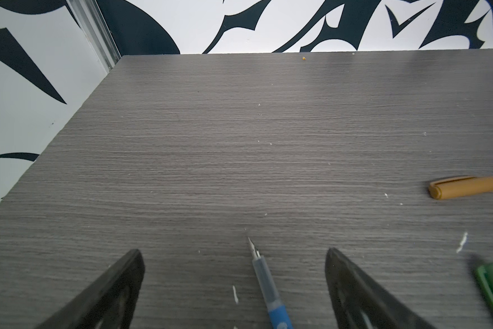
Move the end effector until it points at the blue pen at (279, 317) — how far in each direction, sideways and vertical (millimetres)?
right: 31, down: 54

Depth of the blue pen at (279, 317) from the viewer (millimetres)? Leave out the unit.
120

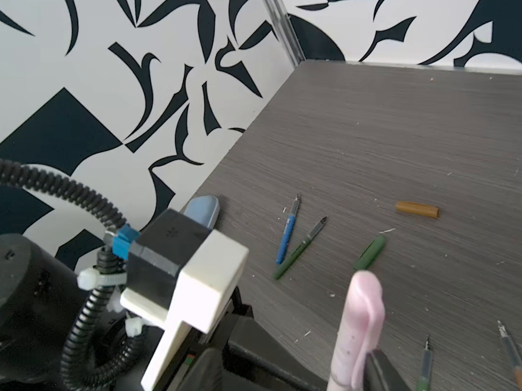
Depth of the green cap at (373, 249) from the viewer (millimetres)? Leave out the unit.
447

